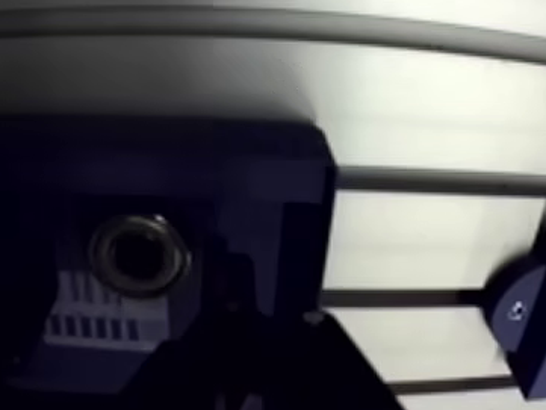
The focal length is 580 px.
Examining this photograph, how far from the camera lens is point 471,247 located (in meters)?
0.210

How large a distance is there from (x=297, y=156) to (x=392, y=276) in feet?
0.250

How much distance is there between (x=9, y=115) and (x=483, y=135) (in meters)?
0.159

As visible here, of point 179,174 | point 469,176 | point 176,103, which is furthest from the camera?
point 469,176

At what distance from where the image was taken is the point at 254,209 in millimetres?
190

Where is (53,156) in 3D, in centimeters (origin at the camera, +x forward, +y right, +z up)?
(15.4, -6.1, 1.4)

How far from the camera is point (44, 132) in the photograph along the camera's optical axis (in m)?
0.165

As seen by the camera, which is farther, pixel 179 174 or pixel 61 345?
pixel 61 345

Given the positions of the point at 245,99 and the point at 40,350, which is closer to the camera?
the point at 245,99

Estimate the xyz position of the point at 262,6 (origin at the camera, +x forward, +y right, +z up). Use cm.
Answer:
(16.6, -0.3, 5.9)

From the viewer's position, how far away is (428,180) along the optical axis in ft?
0.660

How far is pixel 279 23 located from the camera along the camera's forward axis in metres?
0.174

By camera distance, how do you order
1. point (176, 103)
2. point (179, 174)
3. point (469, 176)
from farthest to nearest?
point (469, 176)
point (176, 103)
point (179, 174)

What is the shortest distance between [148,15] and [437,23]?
0.091 m

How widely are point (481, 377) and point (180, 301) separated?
14.4 centimetres

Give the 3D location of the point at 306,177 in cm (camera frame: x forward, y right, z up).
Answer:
(16.1, 0.9, 0.8)

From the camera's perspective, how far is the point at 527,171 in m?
0.196

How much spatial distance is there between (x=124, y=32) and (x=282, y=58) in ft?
0.163

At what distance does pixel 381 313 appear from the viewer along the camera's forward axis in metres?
0.222

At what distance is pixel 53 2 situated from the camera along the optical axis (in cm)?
16.0

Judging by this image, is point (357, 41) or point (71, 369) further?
point (71, 369)

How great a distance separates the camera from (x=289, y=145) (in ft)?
0.548

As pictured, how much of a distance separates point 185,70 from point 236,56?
16 mm
